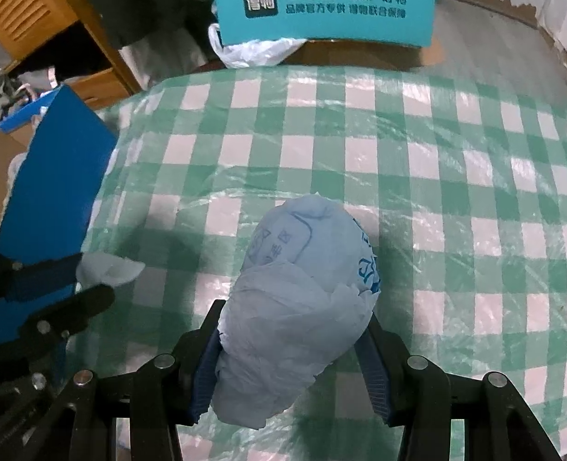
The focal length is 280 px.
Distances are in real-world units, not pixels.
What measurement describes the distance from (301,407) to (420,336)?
0.350ft

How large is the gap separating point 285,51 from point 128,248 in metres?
0.366

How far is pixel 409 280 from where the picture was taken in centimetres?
21.0

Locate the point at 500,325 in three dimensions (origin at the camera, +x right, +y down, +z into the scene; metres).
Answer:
(0.184, 0.080, 0.180)

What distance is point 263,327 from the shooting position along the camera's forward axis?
0.265 feet

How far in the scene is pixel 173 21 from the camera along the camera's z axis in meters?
0.418

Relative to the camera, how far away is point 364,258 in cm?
9.2

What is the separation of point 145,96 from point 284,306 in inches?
13.48

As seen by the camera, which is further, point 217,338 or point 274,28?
point 274,28

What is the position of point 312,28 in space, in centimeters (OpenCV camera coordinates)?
(4.3, -31.5, 36.2)

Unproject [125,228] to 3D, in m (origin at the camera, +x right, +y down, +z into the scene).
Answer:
(-0.150, -0.002, 0.241)

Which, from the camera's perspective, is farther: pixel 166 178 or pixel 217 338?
pixel 166 178

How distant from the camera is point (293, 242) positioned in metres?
0.089

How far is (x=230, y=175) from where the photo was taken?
0.845 feet

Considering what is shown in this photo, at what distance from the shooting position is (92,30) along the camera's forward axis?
487mm

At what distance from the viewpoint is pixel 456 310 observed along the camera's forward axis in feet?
0.637

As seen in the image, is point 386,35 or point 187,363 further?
point 386,35

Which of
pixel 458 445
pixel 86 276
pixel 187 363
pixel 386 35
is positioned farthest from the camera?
pixel 386 35

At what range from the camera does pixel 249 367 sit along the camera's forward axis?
0.273ft

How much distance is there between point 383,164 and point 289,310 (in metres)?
0.204

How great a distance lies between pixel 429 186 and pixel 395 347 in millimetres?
193

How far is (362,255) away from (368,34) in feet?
1.396

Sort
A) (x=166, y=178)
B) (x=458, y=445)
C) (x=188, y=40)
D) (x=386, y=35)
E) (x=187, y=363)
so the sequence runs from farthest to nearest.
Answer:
(x=188, y=40), (x=386, y=35), (x=166, y=178), (x=458, y=445), (x=187, y=363)
